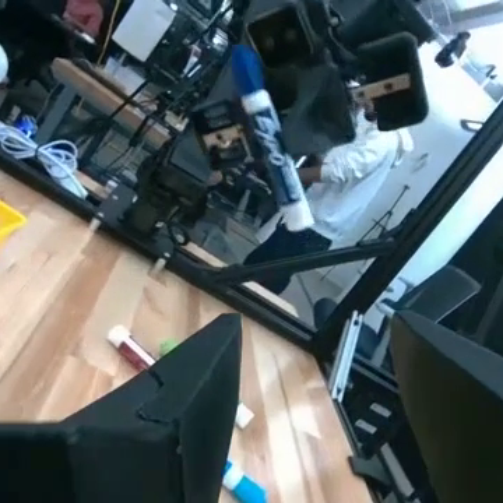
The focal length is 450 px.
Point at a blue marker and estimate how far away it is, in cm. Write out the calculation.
Location: (287, 187)
Endpoints: (238, 45), (301, 230)
Apparent span = √((301 - 238)² + (230 - 45)²) = 195 px
True span ≈ 11.7 cm
Distance = focal length × true span / apparent span = 450 × 11.7 / 195 = 27.0 cm
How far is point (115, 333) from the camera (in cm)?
44.0
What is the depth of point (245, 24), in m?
0.343
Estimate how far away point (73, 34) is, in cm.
363.8
